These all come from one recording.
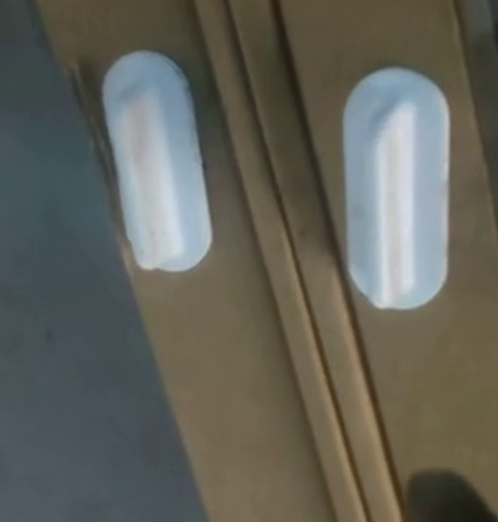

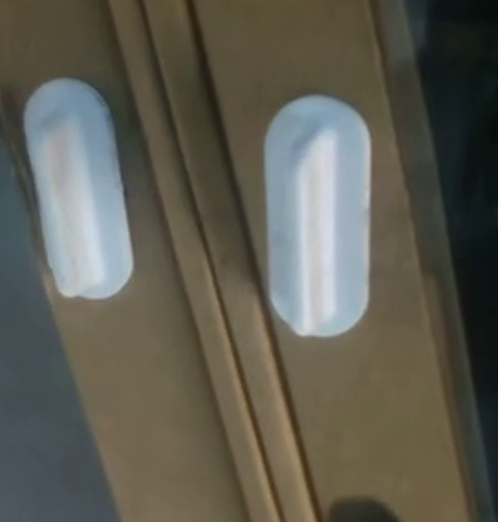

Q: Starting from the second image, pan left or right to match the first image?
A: Left
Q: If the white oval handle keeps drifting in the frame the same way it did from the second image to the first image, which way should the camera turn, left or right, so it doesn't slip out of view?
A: Right
